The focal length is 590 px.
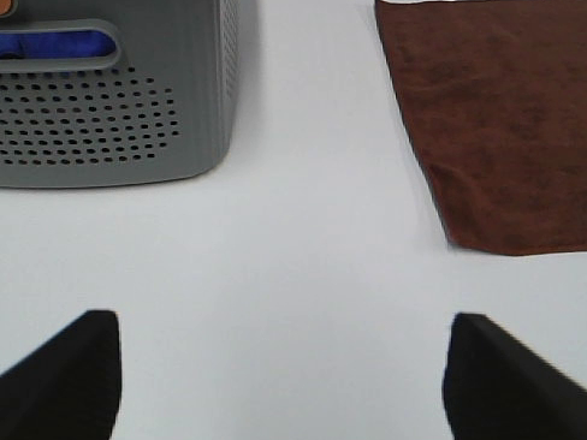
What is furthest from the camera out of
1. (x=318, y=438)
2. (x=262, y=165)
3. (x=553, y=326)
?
(x=262, y=165)

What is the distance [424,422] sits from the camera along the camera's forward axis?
1.201 feet

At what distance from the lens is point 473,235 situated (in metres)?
0.45

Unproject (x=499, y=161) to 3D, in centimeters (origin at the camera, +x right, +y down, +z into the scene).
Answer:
(17.3, -4.9, 50.2)

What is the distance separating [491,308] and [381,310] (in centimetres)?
7.6

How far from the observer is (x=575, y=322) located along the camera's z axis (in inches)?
16.19

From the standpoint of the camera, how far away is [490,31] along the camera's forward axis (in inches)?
24.32

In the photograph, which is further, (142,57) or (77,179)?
(77,179)

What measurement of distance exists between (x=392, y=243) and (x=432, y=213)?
0.04m

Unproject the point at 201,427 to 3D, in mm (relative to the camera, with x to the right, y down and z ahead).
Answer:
(-55, 123, 360)

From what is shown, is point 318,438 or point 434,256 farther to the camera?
point 434,256

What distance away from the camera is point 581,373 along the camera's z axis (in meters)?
0.39

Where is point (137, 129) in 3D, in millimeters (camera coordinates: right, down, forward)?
(-111, -65, 420)

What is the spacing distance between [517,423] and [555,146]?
47.4cm

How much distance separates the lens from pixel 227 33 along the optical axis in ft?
1.48

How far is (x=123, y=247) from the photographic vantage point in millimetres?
438

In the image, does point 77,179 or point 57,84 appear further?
point 77,179

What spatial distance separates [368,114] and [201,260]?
0.692 feet

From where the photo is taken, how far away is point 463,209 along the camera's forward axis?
46.7 cm

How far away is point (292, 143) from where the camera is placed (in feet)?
1.67

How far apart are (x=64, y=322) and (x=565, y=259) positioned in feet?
1.18

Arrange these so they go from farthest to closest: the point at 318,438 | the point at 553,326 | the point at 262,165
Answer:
the point at 262,165 → the point at 553,326 → the point at 318,438

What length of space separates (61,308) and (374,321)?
212mm
